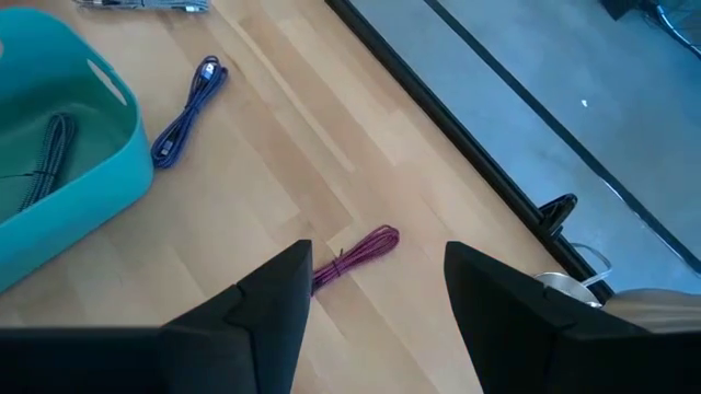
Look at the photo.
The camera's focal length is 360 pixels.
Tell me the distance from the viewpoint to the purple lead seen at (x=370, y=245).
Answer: That's 0.425 m.
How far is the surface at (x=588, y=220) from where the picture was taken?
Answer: Approximately 1.546 m.
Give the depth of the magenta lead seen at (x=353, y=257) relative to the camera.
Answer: About 0.417 m.
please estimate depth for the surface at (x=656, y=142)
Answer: Looks like 1.813 m.
